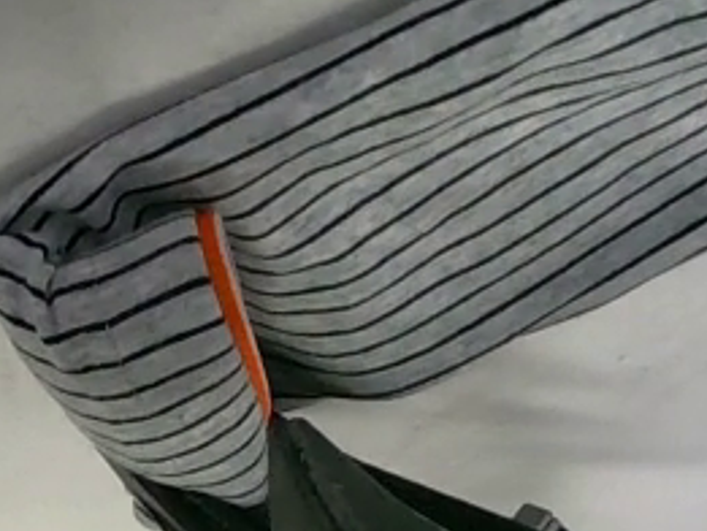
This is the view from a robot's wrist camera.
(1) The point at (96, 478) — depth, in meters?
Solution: Around 0.257 meters.
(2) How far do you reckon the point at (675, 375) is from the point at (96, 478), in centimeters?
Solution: Around 18.1 centimeters.
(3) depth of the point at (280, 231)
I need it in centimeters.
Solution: Around 18.6 centimeters.
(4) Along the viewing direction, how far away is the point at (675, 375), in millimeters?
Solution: Around 342 millimeters.
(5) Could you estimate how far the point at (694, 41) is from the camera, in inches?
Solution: Around 7.6 inches.
